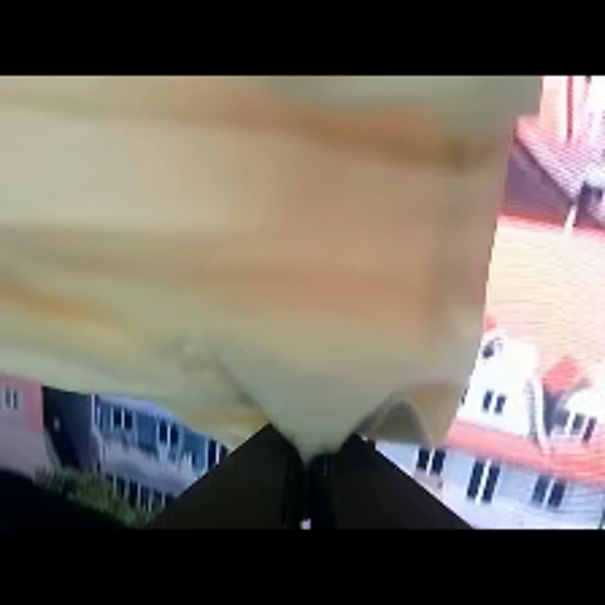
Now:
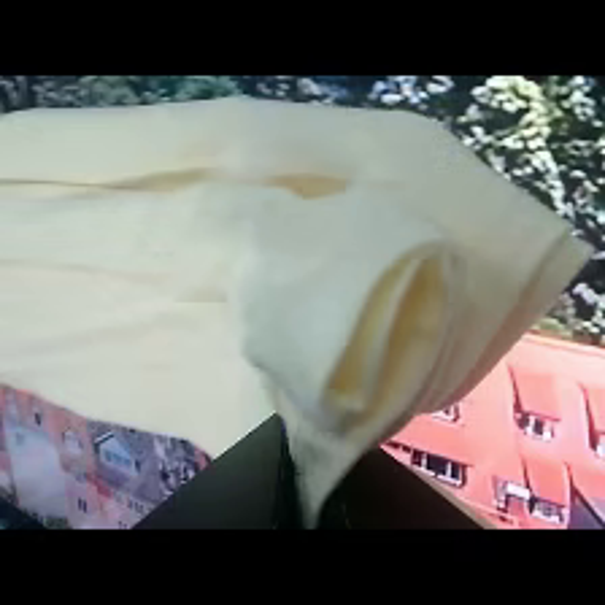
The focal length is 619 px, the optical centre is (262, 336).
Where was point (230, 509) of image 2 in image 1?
on the gripper
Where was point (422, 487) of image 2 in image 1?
on the gripper
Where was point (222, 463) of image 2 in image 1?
on the gripper
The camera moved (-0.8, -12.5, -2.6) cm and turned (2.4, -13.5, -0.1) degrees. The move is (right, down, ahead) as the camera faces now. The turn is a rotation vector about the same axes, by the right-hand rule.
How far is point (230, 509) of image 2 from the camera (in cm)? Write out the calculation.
Same point in image 1: it moves with the camera, so can't triangulate
Depth by eye: about 10.5 cm
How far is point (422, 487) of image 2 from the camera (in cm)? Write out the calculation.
Same point in image 1: it moves with the camera, so can't triangulate
Depth by eye: about 11.6 cm
